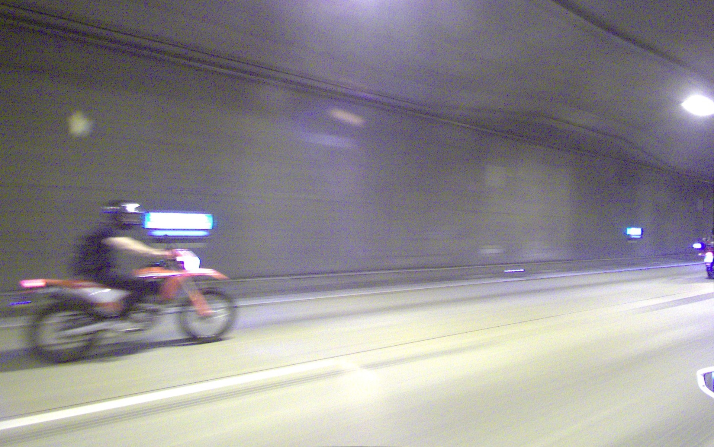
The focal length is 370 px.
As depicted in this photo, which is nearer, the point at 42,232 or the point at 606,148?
the point at 42,232

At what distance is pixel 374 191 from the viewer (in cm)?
1055

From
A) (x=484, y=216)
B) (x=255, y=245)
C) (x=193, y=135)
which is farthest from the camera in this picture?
(x=484, y=216)

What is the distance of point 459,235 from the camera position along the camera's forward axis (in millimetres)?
12387

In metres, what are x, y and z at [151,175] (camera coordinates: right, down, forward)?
(-4.34, -1.02, 7.65)

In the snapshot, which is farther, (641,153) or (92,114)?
(641,153)

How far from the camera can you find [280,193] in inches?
357

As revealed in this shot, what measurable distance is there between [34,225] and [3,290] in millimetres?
3825

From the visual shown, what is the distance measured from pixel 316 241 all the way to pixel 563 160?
1169 centimetres

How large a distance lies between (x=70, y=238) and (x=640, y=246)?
80.1 ft

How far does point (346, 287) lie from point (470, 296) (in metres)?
2.86

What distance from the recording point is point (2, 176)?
254 inches

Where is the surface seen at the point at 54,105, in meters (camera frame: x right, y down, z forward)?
(-5.65, -2.14, 6.76)

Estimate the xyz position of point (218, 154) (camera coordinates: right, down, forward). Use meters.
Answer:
(-3.19, -1.56, 8.30)

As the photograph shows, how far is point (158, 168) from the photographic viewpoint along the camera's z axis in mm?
7720

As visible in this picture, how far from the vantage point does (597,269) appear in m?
13.6

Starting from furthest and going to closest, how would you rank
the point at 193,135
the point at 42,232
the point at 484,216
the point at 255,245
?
the point at 484,216 > the point at 255,245 > the point at 193,135 > the point at 42,232

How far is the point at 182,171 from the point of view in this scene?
7931 mm

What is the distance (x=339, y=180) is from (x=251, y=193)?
2.37 meters

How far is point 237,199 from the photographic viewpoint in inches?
336

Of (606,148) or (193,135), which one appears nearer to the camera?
(193,135)

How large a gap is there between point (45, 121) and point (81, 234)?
81.9 inches

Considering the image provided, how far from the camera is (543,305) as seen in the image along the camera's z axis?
284 inches
